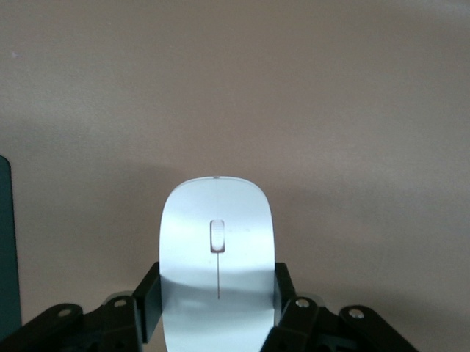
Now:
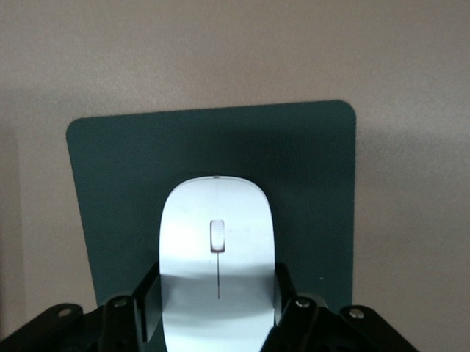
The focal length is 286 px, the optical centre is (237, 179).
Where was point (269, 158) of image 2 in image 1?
out of view
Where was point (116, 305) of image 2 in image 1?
on the gripper
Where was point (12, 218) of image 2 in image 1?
out of view
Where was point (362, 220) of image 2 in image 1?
[21, 235]
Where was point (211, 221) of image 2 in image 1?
moved
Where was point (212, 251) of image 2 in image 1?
moved
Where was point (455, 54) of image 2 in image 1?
[70, 132]
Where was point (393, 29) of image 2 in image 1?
[29, 115]
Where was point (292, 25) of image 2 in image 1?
out of view
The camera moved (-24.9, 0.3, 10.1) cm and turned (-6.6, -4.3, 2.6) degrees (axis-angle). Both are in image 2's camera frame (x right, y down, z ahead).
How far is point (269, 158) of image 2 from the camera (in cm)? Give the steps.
Match in image 1: out of view, so can't triangulate
Depth ≈ 16.3 cm
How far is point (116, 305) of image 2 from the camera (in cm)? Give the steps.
Match in image 1: it moves with the camera, so can't triangulate
Depth ≈ 11.2 cm
